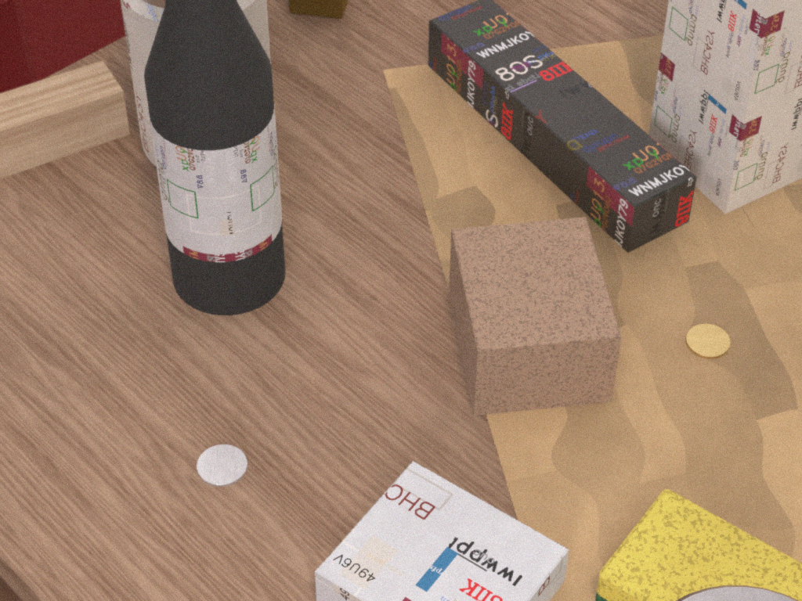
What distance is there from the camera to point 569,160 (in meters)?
0.905

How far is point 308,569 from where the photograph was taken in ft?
2.484

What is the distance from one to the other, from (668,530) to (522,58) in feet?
1.058

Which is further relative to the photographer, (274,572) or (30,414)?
(30,414)

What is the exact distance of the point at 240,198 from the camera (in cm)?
80.6

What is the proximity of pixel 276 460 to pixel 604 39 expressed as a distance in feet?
1.225

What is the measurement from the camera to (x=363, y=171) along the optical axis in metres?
0.939

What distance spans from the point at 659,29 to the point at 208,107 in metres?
0.373

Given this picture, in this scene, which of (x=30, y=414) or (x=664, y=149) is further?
(x=664, y=149)

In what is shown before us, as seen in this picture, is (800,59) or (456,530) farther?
(800,59)

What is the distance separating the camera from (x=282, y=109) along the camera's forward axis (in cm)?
97.5

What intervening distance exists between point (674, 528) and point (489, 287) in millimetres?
149

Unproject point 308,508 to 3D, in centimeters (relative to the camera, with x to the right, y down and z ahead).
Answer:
(-4.3, 9.8, 78.0)

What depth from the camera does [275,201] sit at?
2.727ft

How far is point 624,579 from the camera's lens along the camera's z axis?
72.5 centimetres

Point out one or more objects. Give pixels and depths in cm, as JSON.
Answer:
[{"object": "coin", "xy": [222, 466], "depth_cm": 79.4}]

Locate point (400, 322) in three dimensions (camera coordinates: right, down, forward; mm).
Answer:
(0, 11, 861)

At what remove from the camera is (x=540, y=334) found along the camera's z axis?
78.7cm
